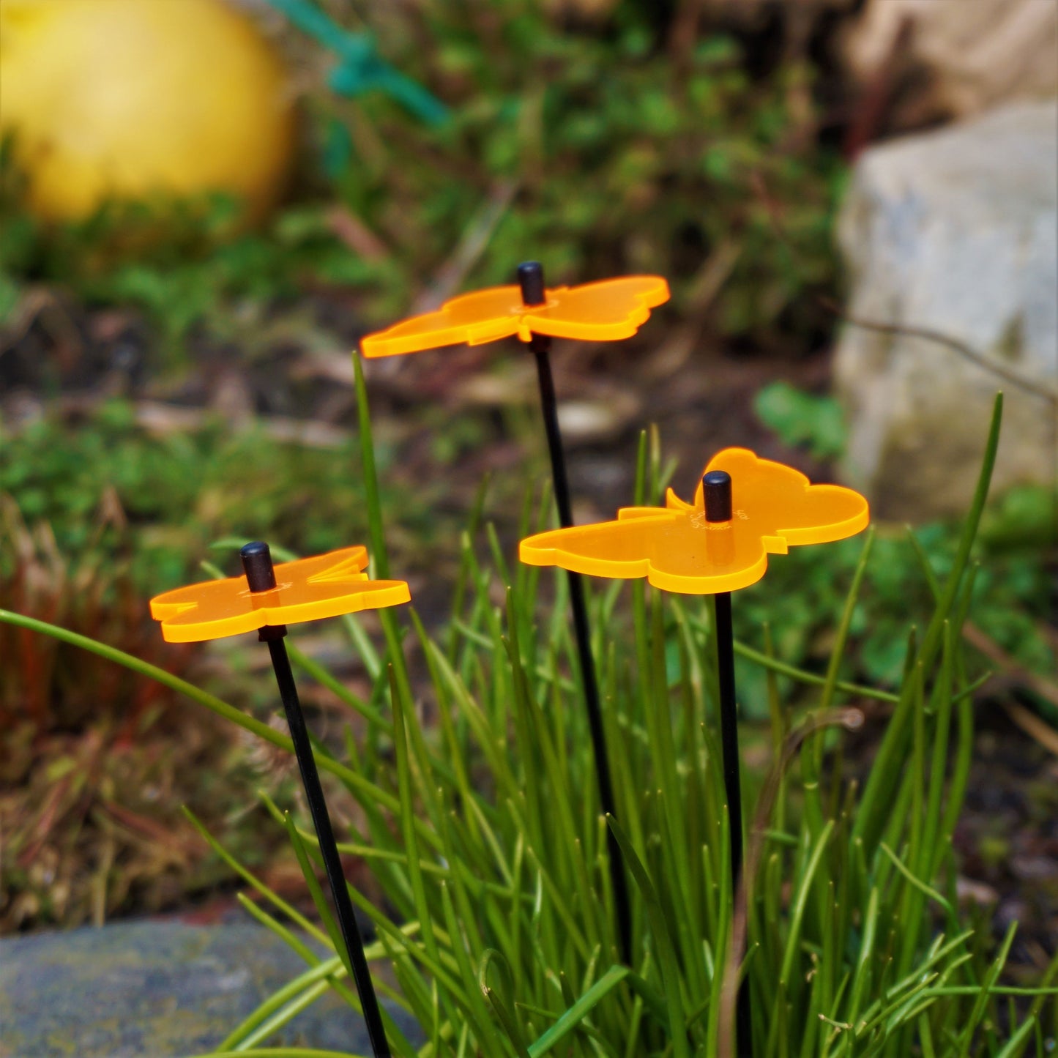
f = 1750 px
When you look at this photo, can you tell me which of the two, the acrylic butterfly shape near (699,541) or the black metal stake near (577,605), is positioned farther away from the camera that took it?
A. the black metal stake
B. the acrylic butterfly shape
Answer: A.
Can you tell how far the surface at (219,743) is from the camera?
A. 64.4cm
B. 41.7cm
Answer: A.
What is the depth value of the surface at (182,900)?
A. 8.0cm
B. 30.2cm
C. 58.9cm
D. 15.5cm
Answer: C.
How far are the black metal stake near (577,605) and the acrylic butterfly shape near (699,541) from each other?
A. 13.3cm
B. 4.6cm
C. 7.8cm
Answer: C.
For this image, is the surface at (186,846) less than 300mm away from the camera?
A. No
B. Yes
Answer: A.
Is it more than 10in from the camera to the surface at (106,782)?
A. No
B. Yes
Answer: B.
